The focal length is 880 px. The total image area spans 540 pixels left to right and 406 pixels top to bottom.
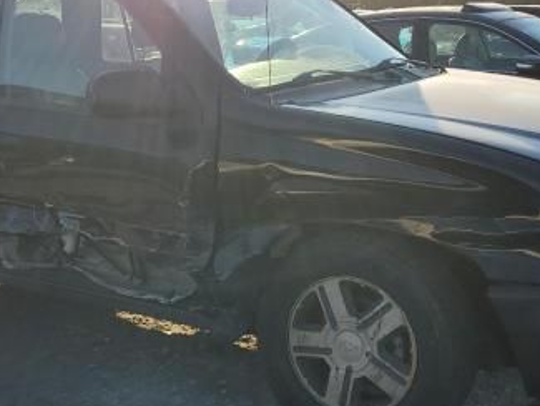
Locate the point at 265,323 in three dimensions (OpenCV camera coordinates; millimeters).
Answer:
(-19, 461, 3369)

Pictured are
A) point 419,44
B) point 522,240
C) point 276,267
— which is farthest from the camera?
point 419,44

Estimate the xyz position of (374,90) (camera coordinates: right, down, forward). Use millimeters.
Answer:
(436, -468, 3724)

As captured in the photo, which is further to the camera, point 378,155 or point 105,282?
point 105,282

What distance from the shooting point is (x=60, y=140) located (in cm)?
370

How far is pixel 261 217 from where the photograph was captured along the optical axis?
3313mm

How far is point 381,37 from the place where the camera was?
4666 mm

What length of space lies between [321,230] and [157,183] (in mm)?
705

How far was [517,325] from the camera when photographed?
2876 millimetres

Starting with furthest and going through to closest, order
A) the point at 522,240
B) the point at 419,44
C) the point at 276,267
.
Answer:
the point at 419,44 > the point at 276,267 > the point at 522,240

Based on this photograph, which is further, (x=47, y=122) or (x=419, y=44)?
(x=419, y=44)

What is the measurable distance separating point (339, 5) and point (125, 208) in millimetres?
1883

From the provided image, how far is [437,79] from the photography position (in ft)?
13.6

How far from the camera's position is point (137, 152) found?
350cm

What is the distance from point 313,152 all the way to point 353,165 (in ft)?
0.54

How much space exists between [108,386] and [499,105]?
2074 millimetres

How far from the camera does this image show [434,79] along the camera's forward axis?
4.15 metres

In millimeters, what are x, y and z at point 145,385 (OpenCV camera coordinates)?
(-564, 824, 3956)

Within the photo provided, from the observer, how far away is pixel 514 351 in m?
2.94

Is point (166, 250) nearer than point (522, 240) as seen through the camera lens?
No

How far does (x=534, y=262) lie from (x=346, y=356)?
783 mm

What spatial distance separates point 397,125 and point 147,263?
1.20 meters

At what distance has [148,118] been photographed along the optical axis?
11.3ft
